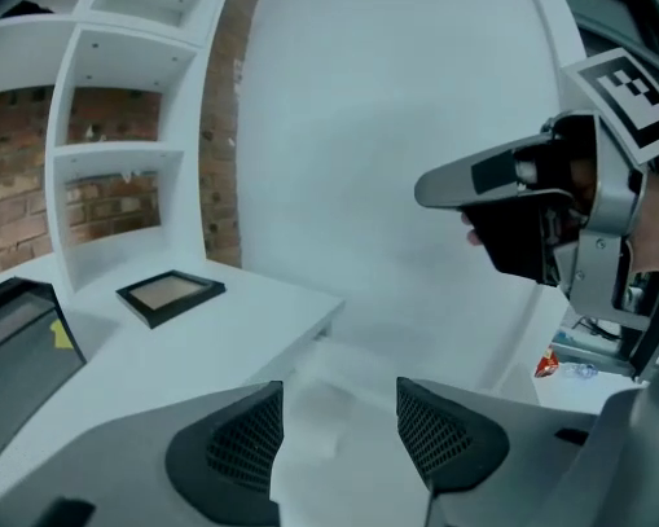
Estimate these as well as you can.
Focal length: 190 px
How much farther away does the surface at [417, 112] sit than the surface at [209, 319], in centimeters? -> 21.5 cm.
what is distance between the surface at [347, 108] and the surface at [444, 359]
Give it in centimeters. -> 79.5 cm.
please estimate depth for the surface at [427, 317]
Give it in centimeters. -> 51.0 cm.
